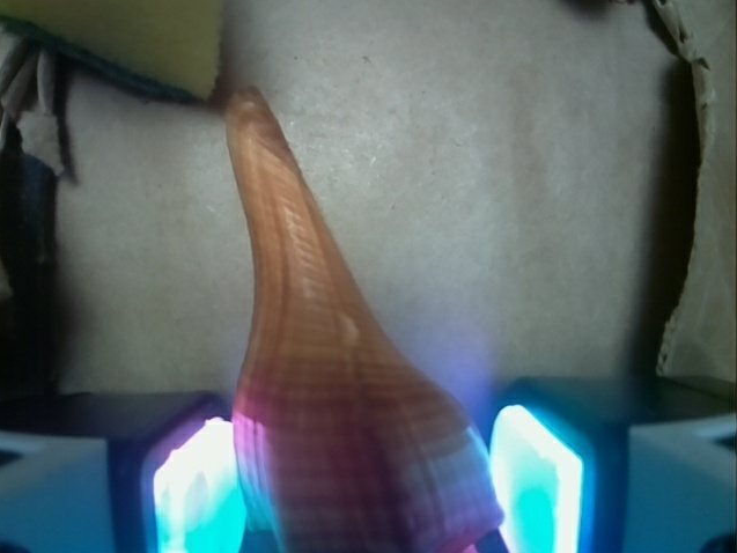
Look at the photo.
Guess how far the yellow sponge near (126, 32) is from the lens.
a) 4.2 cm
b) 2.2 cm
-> a
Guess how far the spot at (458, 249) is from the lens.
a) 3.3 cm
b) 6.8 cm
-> b
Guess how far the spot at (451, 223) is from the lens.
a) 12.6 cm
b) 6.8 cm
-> b
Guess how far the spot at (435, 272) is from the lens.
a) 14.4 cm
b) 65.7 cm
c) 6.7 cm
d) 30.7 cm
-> c
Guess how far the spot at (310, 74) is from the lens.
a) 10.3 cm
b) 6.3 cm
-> b
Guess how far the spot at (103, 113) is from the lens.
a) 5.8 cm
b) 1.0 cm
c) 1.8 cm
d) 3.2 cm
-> a
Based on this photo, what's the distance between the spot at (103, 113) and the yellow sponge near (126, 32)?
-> 2.1 cm
